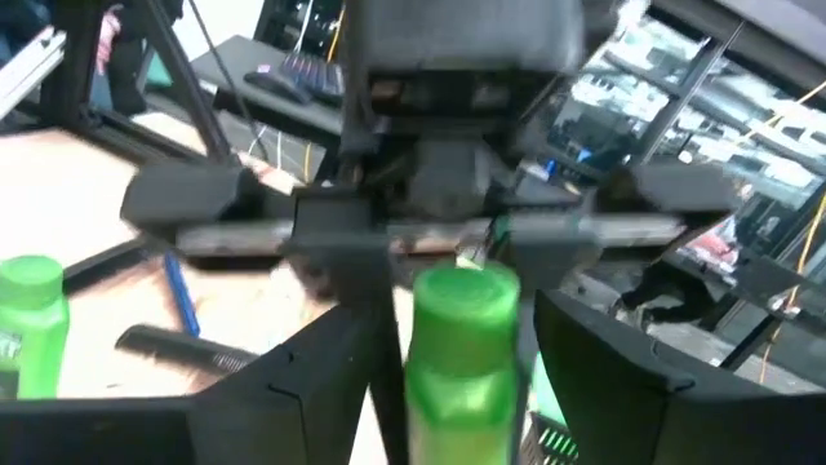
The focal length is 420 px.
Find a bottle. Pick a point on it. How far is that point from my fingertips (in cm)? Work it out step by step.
Where the fingertips would meet: pixel (462, 303), depth: about 10.9 cm
Bottle: pixel (460, 372), depth: about 8.5 cm
Forward = object depth - fingertip depth = 8.5 - 10.9 = -2.4 cm
Right of the fingertips: about -0.3 cm
Down from the fingertips: about 1.0 cm
Total distance = sqrt(forward^2 + right^2 + down^2) = sqrt((-2.4)^2 + (-0.3)^2 + 1.0^2) = 2.6 cm
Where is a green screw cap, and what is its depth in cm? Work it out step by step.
Position in the image: (30, 271)
Edges: (31, 256), (31, 309)
Size in the image = 309 - 256 = 53 px
True size: about 2.5 cm
Distance = focal length * true size / size in the image = 420 * 2.5 / 53 = 19.8 cm
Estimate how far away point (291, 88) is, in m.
0.836
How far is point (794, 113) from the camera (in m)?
2.839
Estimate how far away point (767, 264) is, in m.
2.472
